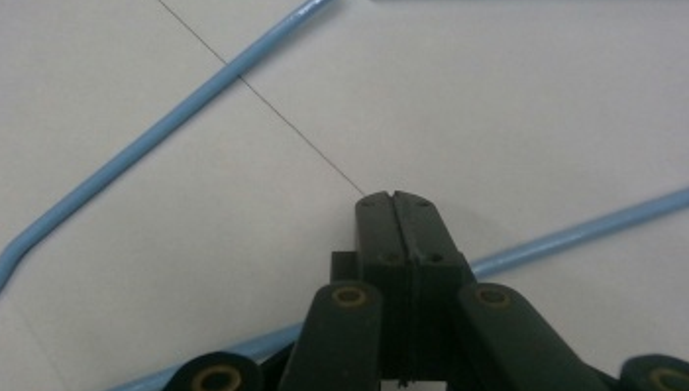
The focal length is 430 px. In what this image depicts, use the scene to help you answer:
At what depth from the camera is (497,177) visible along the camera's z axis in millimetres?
117

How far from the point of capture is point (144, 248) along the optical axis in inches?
4.79

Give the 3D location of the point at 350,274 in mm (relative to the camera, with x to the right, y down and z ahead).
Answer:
(1, 15, 82)

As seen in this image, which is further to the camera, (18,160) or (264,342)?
(18,160)

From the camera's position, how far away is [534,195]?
0.114m

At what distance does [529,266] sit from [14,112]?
0.165m

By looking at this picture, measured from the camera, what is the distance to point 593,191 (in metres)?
0.113

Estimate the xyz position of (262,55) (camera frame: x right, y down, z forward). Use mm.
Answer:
(-26, -44, 137)

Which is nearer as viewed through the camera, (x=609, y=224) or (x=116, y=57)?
(x=609, y=224)

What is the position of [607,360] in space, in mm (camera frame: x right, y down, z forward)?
(63, 40, 99)

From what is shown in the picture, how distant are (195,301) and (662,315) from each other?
0.390ft

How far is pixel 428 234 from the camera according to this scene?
80 mm

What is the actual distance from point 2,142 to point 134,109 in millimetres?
44

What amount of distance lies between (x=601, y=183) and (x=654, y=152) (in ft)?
0.058

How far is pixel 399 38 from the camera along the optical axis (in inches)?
5.29

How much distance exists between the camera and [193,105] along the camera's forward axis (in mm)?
134

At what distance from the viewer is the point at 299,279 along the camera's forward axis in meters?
0.114

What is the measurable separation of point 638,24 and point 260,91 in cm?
11.6

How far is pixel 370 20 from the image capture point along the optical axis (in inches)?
5.42

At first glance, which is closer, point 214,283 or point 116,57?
point 214,283
